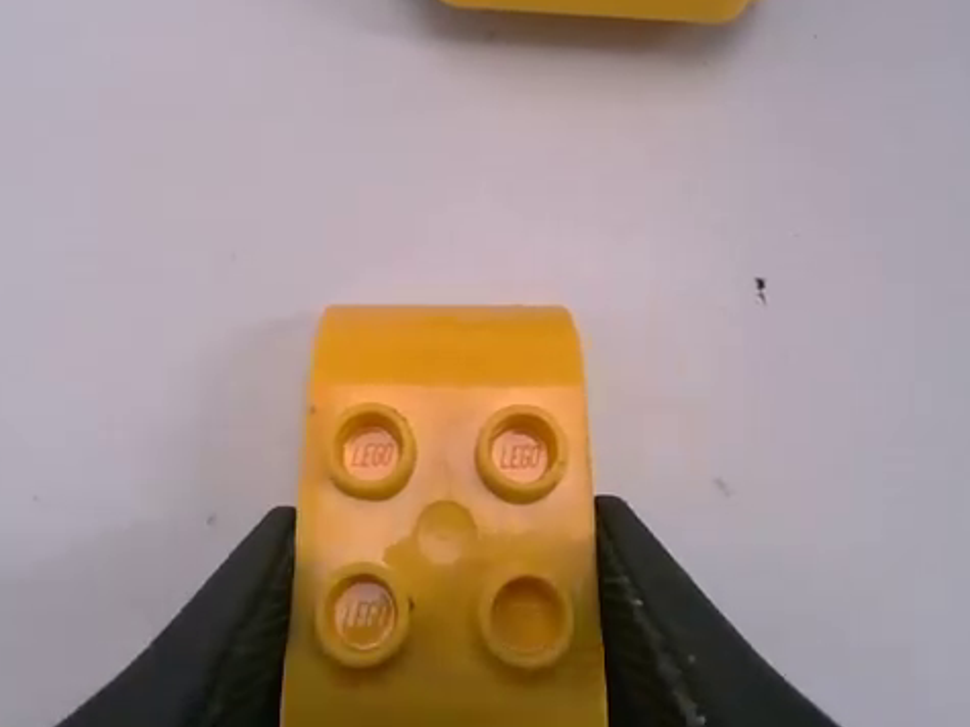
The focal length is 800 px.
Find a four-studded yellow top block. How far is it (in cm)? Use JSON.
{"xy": [446, 578], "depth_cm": 8.1}
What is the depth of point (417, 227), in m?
0.121
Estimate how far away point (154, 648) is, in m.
0.062
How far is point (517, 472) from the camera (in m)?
0.085
